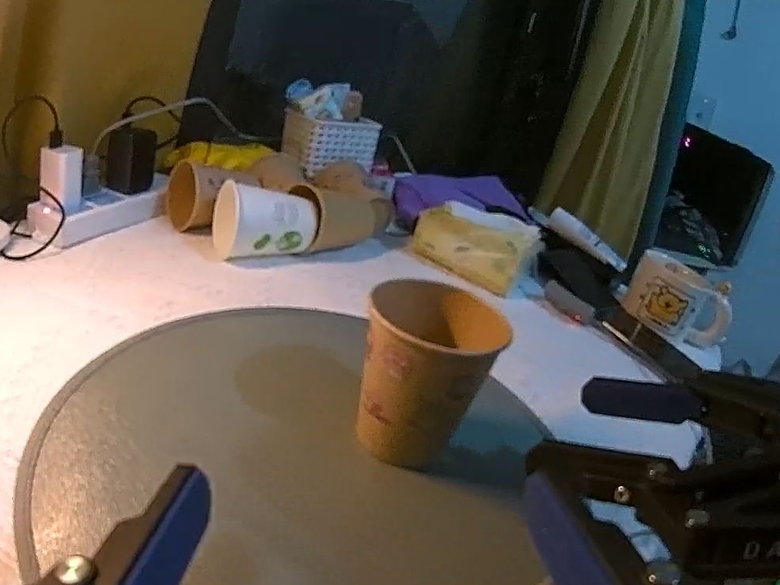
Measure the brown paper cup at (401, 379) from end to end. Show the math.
Physical size: about 10.2 cm
Opposite edges: (361, 445), (459, 288)
Size in pixels = sqrt((459 - 361)^2 + (445 - 288)^2) = 185 px
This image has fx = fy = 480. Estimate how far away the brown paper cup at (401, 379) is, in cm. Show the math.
Distance = focal length * physical size / size in pixels = 480 * 10.2 / 185 = 26.5 cm
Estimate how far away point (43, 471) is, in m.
0.191
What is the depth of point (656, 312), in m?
0.486
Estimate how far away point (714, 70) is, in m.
1.418
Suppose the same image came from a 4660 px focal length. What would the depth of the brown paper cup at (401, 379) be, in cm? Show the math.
Distance = focal length * physical size / size in pixels = 4660 * 10.2 / 185 = 256.9 cm
